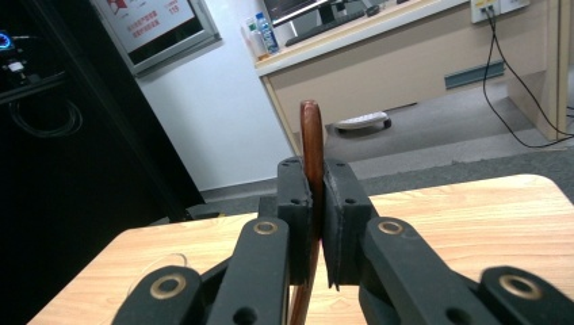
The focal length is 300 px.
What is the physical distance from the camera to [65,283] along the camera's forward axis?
52.63 inches

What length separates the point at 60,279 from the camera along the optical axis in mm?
1321

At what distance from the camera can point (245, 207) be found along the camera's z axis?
178.6 centimetres

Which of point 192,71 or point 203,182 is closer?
point 192,71

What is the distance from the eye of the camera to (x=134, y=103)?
150.2cm

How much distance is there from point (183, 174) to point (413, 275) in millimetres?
1733

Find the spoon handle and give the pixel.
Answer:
(312, 132)

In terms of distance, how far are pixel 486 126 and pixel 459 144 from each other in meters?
0.20

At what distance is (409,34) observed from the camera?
47.15 inches

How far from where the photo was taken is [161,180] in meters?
1.66

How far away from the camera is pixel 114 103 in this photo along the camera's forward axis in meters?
1.47

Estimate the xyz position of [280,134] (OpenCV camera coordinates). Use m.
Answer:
(-0.028, -0.153, 1.628)

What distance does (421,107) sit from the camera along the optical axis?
1962 mm

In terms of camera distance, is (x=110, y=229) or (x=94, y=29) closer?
(x=94, y=29)

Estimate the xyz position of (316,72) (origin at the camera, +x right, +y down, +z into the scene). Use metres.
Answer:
(0.143, -0.427, 1.396)

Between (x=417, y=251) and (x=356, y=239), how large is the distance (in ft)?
0.06

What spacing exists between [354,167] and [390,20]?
30.31 inches

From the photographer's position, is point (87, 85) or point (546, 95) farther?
point (87, 85)
